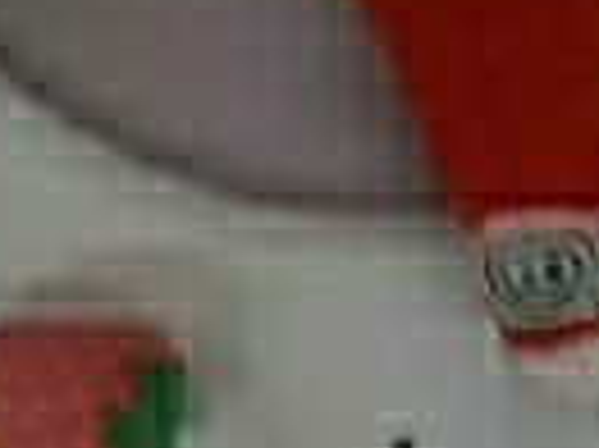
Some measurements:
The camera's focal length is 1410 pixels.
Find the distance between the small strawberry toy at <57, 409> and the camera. Looks like 272mm.
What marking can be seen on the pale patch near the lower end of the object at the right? The pale patch bears a rounded emblem with dark outlines and dark marks at its centre.
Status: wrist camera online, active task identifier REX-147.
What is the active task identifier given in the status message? The active task identifier is REX-147.
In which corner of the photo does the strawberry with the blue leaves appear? The strawberry is in the lower left corner, but its leaves are green rather than blue.
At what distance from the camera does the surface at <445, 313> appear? I'd say 286mm.
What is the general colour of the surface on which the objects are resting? The surface is a pale whitish grey.
